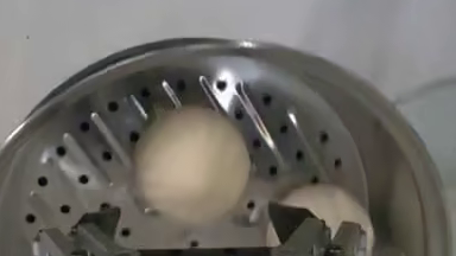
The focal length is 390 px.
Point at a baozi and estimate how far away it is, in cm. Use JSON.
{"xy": [194, 165], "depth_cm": 22.7}
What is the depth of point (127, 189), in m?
0.272
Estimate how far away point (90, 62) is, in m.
0.395
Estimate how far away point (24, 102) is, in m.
0.393
